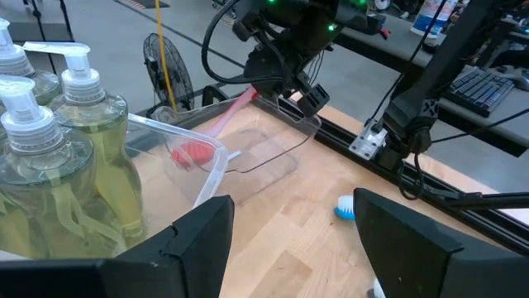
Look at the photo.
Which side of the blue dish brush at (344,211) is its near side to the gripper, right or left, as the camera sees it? left
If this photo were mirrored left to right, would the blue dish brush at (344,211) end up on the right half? no
